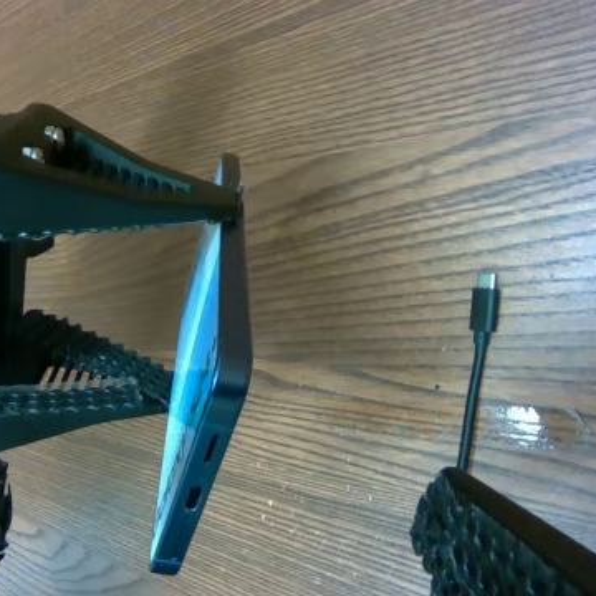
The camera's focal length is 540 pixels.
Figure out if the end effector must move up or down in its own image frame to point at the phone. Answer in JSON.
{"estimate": "up"}
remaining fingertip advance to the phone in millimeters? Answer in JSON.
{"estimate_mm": 26}
